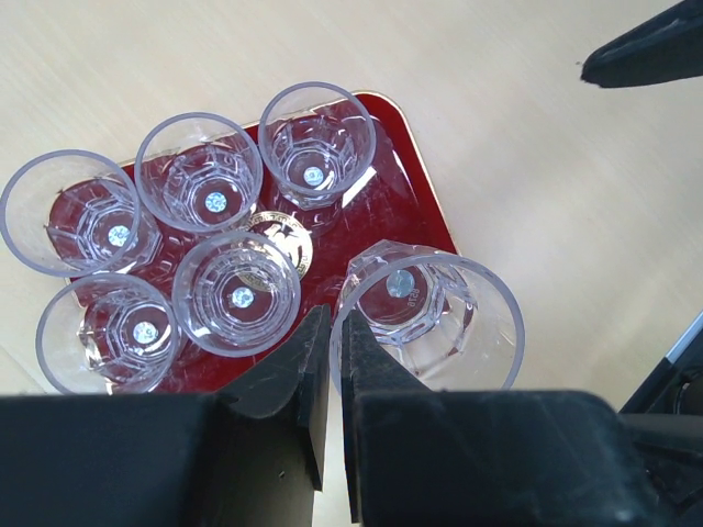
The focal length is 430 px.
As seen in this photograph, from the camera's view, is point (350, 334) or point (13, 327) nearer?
point (350, 334)

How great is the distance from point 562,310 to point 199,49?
1.069 feet

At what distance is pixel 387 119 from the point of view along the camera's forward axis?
30.5 centimetres

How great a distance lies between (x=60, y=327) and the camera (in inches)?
8.69

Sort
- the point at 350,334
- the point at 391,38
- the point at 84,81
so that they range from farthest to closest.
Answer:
the point at 391,38 → the point at 84,81 → the point at 350,334

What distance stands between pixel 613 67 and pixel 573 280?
252mm

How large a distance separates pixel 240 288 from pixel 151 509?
25.7 centimetres

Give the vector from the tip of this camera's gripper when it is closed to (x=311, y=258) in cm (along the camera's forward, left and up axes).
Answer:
(14.6, 2.4, 2.4)

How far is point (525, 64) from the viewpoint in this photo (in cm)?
34.2

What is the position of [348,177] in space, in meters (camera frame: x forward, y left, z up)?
(0.283, 0.004, 0.061)

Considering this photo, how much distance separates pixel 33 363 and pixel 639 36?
1.083 ft

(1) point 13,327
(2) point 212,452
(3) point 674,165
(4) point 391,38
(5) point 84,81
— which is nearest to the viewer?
(2) point 212,452

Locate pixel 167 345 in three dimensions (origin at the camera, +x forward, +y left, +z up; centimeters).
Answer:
(26.2, 11.5, -4.6)

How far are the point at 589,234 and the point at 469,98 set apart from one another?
0.142 meters

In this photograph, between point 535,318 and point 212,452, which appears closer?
point 212,452

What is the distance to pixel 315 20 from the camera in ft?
1.037

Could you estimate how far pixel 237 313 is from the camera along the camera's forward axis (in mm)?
277

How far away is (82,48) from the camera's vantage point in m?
0.286

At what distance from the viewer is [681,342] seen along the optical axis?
1.109ft

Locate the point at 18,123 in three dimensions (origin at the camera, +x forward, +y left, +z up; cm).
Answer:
(27.5, 21.7, 9.4)

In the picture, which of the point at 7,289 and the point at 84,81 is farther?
the point at 84,81

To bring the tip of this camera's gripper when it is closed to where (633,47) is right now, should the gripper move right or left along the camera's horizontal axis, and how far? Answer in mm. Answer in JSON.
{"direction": "right", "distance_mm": 71}

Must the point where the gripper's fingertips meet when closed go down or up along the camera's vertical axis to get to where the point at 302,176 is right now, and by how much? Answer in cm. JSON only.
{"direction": "up", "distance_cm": 8.1}

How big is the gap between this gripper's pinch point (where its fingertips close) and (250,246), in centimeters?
14.4

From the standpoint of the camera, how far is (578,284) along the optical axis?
0.329m

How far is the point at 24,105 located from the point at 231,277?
0.175m

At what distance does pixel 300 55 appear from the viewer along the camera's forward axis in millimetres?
311
